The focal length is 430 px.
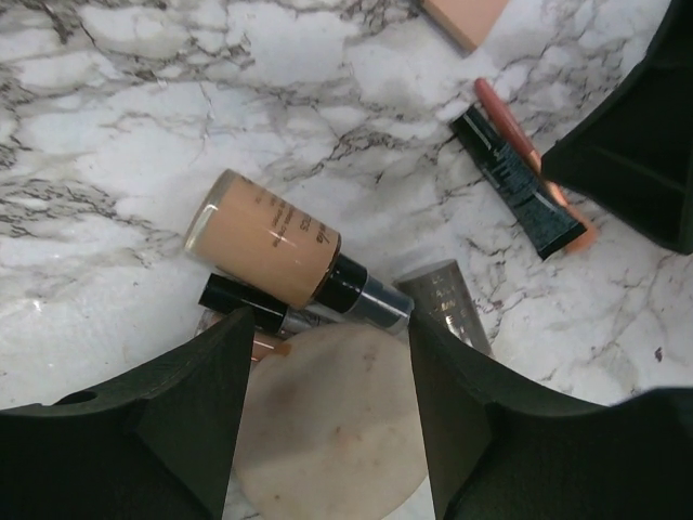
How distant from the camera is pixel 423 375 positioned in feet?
0.389

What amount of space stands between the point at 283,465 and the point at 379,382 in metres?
0.050

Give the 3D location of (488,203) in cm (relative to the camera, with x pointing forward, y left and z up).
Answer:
(23.8, -7.8, 3.5)

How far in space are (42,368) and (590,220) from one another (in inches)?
11.68

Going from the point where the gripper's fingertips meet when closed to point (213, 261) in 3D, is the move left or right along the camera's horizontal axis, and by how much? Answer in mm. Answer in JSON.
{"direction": "left", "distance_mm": 44}

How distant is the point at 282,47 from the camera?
0.201 m

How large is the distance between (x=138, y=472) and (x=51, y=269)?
12.4 centimetres

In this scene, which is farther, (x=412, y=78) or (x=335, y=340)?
(x=412, y=78)

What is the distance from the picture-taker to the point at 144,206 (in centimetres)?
17.3

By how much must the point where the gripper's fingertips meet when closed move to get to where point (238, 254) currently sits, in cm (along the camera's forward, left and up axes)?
(0.5, 3.4, 2.3)

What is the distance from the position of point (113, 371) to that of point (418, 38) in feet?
0.725

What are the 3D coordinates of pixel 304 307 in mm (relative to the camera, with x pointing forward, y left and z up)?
(183, 20, -18)

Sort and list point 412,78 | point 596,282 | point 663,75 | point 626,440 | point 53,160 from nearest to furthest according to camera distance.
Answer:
point 626,440
point 663,75
point 53,160
point 412,78
point 596,282

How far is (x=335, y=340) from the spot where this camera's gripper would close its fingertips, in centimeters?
2.1

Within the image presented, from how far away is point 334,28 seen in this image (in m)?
0.213

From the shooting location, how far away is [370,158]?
0.213 metres

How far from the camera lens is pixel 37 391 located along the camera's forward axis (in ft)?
0.505

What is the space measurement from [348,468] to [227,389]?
0.268ft

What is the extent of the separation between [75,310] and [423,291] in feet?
0.460

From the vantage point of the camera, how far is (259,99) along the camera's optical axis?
0.195m

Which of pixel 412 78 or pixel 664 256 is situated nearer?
pixel 412 78

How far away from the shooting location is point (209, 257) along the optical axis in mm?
156

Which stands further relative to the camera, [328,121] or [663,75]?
[328,121]

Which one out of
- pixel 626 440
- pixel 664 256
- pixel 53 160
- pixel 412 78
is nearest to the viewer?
pixel 626 440

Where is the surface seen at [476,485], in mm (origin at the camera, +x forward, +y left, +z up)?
(71, -21, -37)

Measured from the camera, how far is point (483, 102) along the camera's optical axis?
23.9 centimetres

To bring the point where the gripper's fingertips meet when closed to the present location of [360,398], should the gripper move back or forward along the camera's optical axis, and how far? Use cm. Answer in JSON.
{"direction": "forward", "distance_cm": 2.3}
